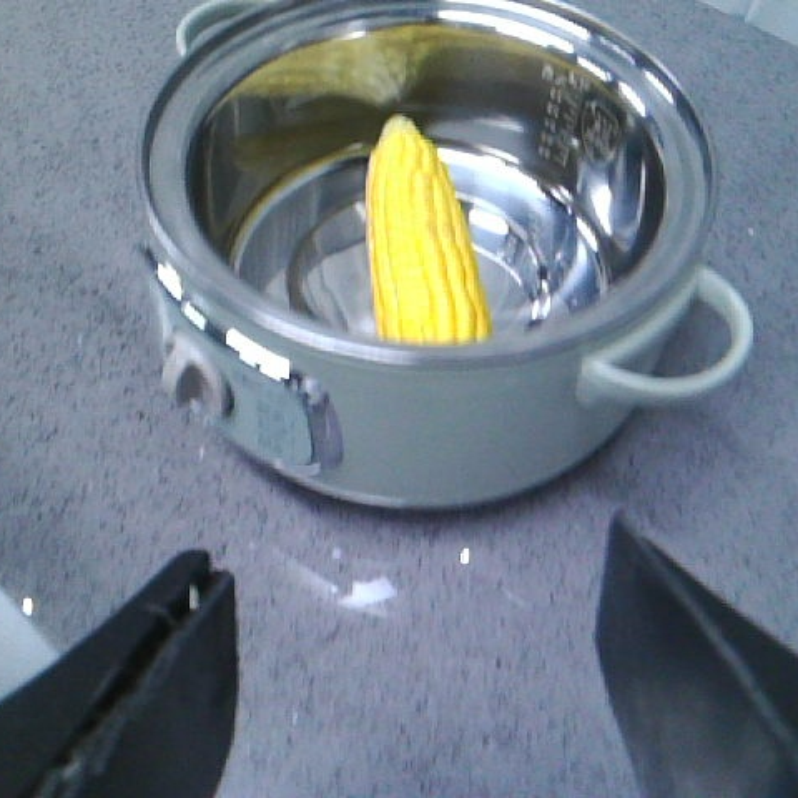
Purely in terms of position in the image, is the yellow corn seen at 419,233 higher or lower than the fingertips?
In the image, the yellow corn seen at 419,233 appears higher than the fingertips.
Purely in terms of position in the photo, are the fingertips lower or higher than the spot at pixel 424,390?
In the photo, the fingertips appear lower than the spot at pixel 424,390.
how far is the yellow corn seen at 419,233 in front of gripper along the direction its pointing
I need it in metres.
Only counting the approach direction, the yellow corn seen at 419,233 is forward of the fingertip plane by 0.273 m.
